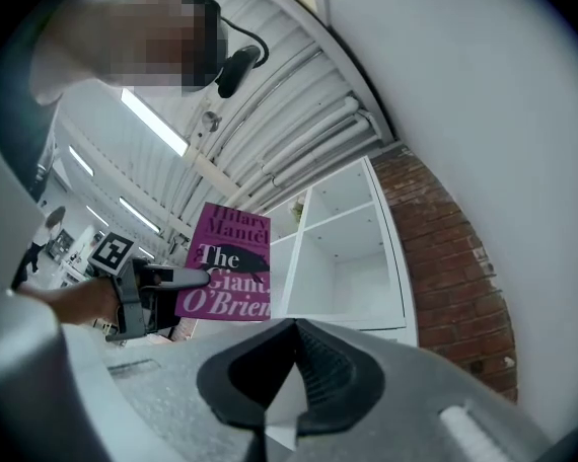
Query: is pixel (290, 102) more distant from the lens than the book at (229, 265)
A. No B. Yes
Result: B.
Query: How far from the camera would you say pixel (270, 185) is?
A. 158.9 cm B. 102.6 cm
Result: A.
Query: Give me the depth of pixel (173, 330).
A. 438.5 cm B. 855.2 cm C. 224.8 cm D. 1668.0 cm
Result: C.
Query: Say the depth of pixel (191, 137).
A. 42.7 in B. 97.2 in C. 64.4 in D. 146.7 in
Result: C.
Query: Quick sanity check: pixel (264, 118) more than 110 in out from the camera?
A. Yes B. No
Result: B.
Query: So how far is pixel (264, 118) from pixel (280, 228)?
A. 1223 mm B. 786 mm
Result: A.
